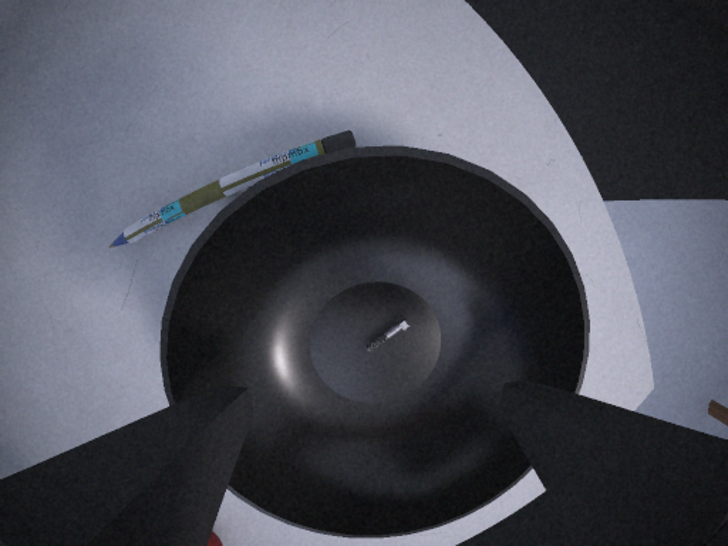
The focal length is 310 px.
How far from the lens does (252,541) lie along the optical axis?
0.576 ft

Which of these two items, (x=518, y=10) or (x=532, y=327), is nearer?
(x=532, y=327)

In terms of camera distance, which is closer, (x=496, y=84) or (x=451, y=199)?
(x=451, y=199)

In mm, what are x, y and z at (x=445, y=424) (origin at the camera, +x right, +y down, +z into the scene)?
(43, 80, 146)

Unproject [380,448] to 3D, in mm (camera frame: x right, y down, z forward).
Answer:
(9, 93, 146)

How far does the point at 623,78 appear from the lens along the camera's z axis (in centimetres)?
29.0

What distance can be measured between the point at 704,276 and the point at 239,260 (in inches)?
77.81

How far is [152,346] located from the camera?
146mm

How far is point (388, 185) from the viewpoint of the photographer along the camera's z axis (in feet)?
0.348

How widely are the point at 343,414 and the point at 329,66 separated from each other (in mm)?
178

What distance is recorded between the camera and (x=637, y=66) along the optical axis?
24.9 centimetres

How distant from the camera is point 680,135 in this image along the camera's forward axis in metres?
0.253

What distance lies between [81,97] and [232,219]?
177 millimetres

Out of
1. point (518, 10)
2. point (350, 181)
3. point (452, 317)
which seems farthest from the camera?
point (518, 10)

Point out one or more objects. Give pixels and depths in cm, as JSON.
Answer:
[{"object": "bowl", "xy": [344, 286], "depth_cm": 14.1}, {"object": "pen", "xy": [232, 185], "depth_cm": 12.7}, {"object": "bolt", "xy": [388, 333], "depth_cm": 14.1}]

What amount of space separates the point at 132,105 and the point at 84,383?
0.189 m

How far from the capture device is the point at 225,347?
12.1 cm

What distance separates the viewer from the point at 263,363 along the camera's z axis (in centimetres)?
13.7
